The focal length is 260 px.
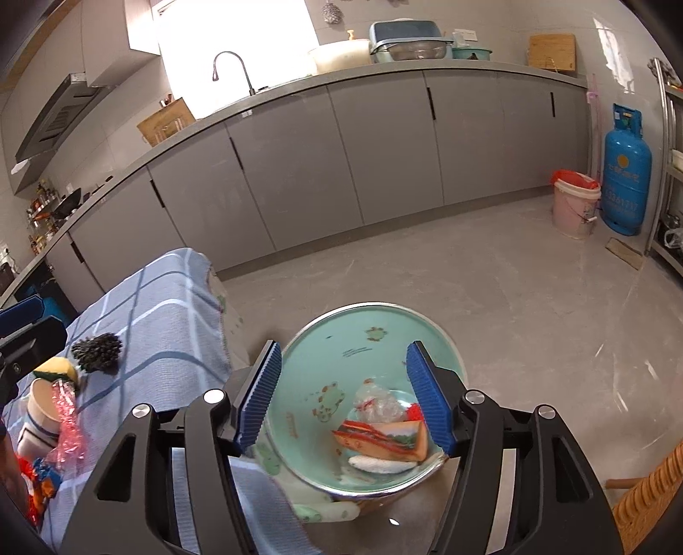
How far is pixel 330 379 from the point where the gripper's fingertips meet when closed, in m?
0.273

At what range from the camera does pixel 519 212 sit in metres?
1.109

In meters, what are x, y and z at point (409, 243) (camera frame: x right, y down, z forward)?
(0.296, -0.161, 1.131)

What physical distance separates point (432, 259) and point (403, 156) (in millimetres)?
455

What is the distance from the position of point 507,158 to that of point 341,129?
2.774 feet

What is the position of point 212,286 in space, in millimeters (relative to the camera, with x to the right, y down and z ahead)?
(-285, 12, 531)

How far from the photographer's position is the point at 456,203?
1168 mm

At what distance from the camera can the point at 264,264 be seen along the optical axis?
1263mm

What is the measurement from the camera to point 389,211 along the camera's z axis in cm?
116.2

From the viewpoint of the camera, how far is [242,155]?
36.53 inches

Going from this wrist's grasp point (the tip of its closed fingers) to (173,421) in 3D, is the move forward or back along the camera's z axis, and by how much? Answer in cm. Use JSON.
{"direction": "back", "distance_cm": 6.6}

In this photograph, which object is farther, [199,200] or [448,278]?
[199,200]

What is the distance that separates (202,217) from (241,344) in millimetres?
770

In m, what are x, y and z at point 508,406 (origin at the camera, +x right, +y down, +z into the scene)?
(0.406, 0.307, 0.496)

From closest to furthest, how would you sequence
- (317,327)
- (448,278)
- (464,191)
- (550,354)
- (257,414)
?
(257,414)
(317,327)
(550,354)
(448,278)
(464,191)

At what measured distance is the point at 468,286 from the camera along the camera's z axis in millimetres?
851

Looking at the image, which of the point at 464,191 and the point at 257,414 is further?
the point at 464,191

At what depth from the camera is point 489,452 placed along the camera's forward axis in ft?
0.157

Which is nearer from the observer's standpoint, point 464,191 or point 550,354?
point 550,354

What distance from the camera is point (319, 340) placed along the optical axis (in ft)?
1.094

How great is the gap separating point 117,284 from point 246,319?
3.241ft

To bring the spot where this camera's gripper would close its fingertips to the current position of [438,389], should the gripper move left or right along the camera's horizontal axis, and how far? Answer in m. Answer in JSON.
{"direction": "right", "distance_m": 0.032}

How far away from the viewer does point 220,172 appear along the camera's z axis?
3.124ft

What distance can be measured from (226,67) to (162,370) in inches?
62.12

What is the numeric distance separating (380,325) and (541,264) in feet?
2.900

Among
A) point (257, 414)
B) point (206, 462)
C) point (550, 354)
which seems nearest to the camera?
point (206, 462)

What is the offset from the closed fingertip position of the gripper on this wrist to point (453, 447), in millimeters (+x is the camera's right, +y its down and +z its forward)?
(31, 11, -70)
